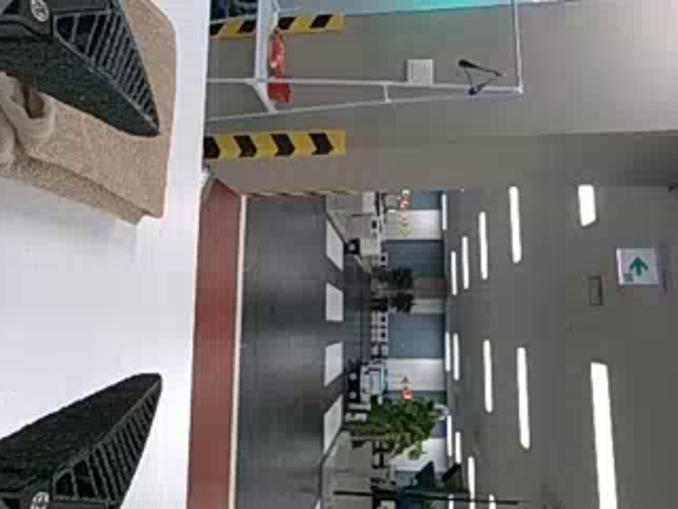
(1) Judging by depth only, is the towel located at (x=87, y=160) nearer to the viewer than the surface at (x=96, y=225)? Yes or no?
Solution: yes
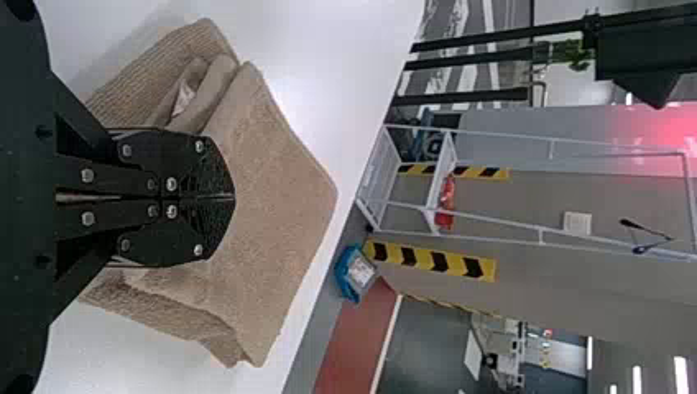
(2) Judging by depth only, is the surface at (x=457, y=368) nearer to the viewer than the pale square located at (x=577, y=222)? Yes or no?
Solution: no
